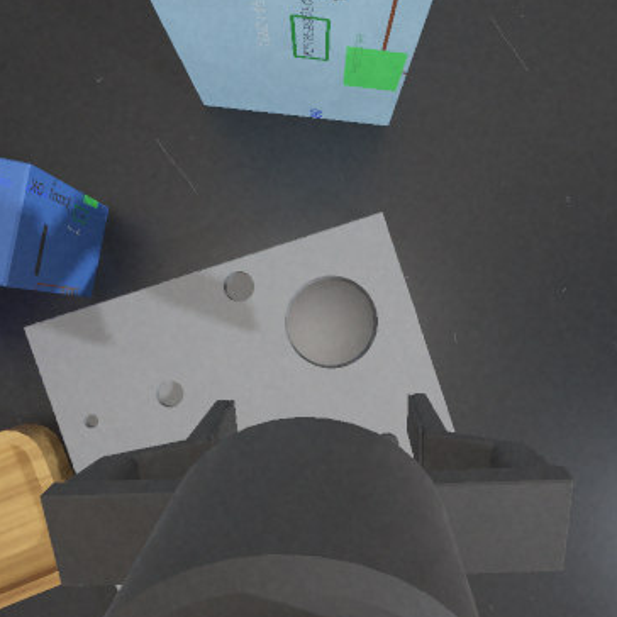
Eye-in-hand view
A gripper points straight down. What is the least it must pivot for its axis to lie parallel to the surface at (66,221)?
0 deg
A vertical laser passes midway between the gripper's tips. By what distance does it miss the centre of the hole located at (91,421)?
3.7 inches
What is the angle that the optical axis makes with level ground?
88 deg
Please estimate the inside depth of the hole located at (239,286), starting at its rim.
0.3 inches
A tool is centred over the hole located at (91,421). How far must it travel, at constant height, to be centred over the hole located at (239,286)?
3.2 inches
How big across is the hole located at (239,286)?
0.5 inches
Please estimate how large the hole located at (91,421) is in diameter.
0.2 inches
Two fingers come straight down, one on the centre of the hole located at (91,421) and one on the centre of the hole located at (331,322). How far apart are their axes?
4.2 inches
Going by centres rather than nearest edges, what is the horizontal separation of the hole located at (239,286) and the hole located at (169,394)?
2.1 inches
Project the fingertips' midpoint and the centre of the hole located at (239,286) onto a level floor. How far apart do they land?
2.3 inches
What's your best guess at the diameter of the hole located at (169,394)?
0.4 inches
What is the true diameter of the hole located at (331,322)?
1.5 inches
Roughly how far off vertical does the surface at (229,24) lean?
0 deg
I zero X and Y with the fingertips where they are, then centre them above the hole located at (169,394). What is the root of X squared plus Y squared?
2.4 inches
